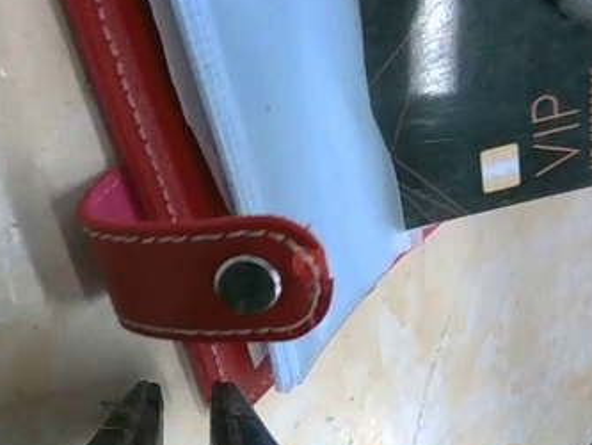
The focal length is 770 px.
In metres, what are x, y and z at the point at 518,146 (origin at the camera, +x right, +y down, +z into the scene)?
(0.050, -0.017, 0.189)

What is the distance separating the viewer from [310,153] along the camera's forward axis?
0.511 ft

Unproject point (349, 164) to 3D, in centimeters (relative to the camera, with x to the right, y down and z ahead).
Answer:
(1.0, -1.2, 16.8)

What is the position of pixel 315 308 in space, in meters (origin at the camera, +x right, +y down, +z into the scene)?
(0.003, 0.013, 0.115)

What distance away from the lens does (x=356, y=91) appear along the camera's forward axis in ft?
0.55

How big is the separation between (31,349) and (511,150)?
119mm

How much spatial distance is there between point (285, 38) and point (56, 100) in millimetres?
44

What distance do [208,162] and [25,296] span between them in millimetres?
40

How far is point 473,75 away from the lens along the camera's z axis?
178 millimetres

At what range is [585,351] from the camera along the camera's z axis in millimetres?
337

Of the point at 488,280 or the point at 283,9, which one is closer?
the point at 283,9

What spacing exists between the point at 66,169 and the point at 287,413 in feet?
0.29

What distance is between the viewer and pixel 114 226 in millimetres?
120

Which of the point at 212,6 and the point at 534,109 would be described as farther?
the point at 534,109

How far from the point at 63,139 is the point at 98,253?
0.068ft

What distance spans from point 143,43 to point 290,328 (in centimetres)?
5.1

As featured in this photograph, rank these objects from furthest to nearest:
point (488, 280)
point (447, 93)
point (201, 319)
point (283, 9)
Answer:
1. point (488, 280)
2. point (447, 93)
3. point (283, 9)
4. point (201, 319)

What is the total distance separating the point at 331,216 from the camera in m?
0.17

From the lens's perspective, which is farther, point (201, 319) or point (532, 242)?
point (532, 242)

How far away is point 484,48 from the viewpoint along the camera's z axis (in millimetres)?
176

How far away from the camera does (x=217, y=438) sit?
4.59 inches

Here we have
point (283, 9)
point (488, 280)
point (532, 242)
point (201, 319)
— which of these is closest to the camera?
point (201, 319)

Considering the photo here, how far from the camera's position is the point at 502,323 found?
27.0 cm
